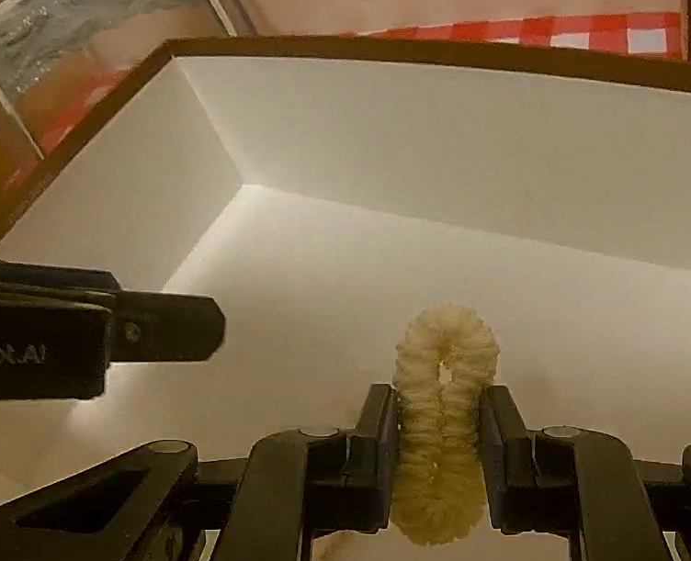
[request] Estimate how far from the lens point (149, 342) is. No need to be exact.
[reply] 17 centimetres from the camera.
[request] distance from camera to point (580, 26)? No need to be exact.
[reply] Somewhere near 44 centimetres.
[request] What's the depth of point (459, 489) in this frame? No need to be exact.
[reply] 13 centimetres from the camera.
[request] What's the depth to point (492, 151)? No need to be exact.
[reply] Close to 30 centimetres.
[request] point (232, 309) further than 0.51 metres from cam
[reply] Nope
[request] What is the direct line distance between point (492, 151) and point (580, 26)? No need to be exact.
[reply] Around 21 centimetres.
